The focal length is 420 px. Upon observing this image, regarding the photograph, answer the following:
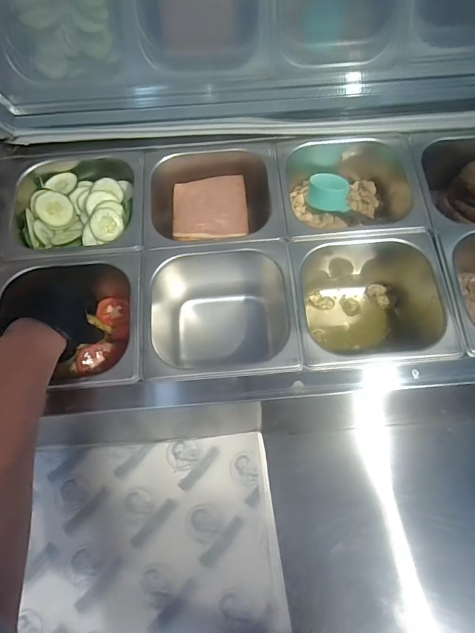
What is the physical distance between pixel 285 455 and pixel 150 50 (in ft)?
1.87

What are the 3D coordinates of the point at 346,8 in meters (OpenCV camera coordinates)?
(0.145, -0.409, 0.553)

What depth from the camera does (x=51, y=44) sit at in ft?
1.83

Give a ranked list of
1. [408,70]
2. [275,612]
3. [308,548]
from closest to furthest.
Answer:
[275,612] → [308,548] → [408,70]

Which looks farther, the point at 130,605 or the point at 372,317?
the point at 372,317

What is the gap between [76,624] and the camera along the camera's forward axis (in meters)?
0.45

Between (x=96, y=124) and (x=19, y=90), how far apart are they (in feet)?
0.35

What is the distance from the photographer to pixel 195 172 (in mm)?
606

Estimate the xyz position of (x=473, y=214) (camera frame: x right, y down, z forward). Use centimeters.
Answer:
(31.8, -13.8, 56.2)

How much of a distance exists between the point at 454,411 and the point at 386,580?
0.23 metres

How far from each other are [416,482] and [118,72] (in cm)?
67.4

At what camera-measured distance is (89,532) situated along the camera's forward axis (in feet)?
1.62

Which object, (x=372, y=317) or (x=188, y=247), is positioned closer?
(x=188, y=247)

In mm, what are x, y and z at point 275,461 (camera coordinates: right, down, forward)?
(50, 189, 543)

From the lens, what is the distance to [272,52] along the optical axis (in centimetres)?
55.9

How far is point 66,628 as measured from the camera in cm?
45.0

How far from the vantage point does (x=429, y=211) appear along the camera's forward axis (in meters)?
0.52

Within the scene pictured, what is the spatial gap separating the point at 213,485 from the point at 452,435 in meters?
0.32

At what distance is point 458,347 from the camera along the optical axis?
451mm

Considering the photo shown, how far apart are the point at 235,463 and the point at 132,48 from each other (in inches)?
22.06

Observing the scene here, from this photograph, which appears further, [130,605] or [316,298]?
[316,298]

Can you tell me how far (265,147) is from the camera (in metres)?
0.57

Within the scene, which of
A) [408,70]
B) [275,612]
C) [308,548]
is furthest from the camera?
[408,70]
